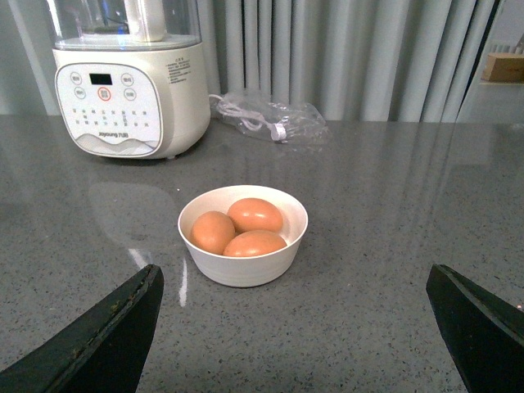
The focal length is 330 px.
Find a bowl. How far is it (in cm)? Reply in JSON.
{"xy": [228, 270], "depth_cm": 26.9}
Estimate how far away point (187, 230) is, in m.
0.302
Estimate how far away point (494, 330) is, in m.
0.074
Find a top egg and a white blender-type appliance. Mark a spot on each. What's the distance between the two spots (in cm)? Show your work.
Top egg: at (250, 213), depth ≈ 32.3 cm
White blender-type appliance: at (132, 86), depth ≈ 43.3 cm
Offset across the image ≈ 23.1 cm
Depth offset = 43.3 - 32.3 = 11.0 cm
Straight-line distance = √(offset across the image² + depth offset²) = √(23.1² + 11.0²) = 25.6 cm
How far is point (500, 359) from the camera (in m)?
0.073
